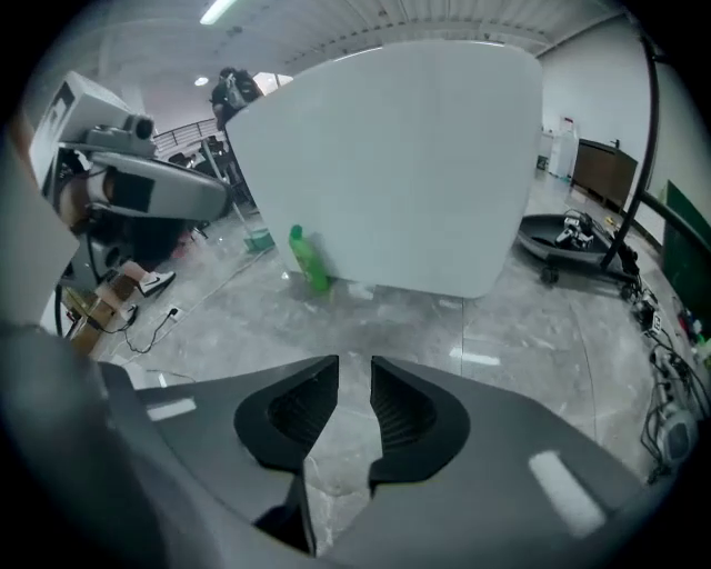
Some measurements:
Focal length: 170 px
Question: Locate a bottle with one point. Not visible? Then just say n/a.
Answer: [309, 257]

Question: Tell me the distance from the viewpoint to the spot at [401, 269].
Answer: 46.1 centimetres

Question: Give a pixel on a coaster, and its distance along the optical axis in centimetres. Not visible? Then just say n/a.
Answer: n/a

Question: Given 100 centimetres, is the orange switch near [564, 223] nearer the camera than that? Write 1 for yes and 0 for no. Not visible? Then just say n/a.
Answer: n/a

